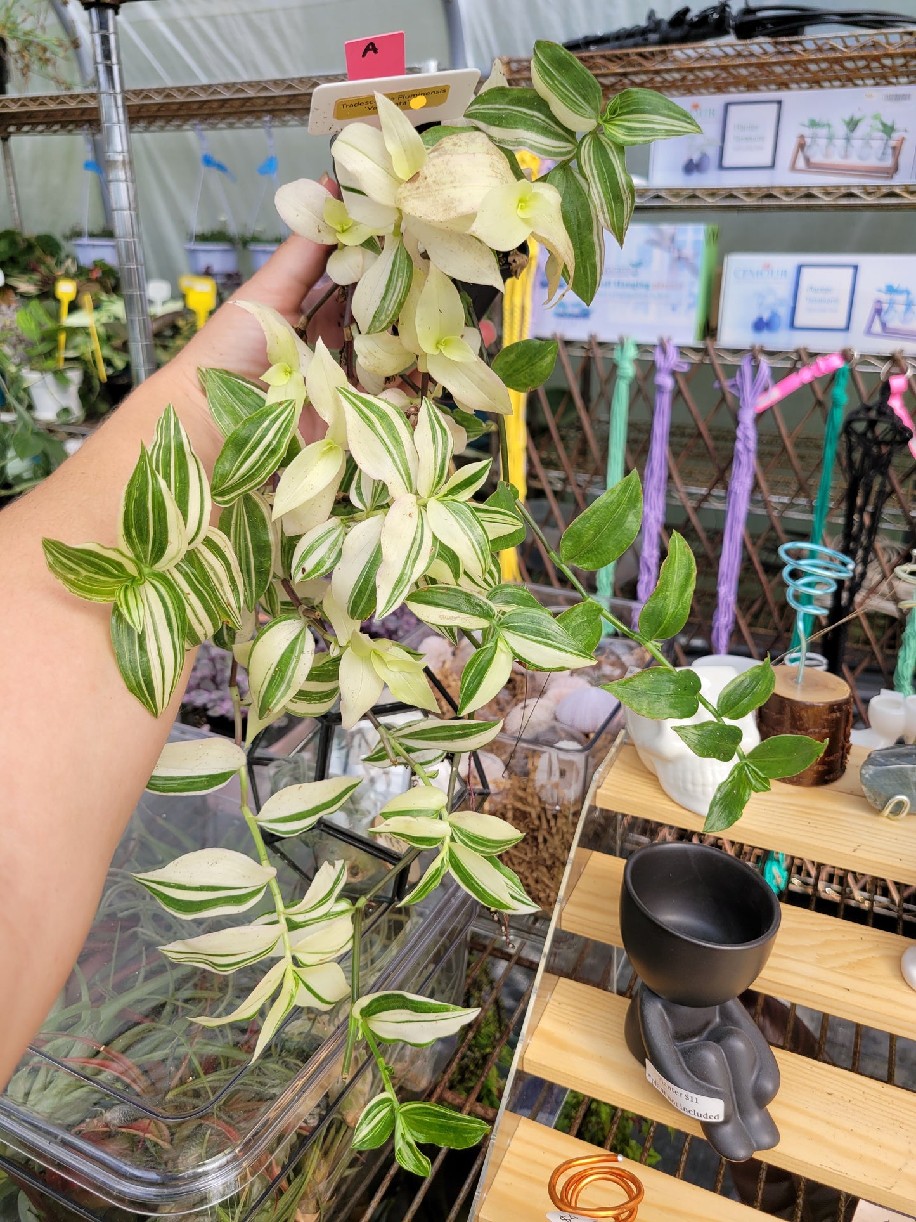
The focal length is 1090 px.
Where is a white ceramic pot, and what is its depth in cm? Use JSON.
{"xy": [677, 753], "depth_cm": 62.0}
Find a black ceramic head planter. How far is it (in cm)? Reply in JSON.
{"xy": [701, 987], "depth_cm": 52.0}
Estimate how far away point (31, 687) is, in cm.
38.3
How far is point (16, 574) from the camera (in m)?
0.403
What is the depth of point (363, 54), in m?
0.464
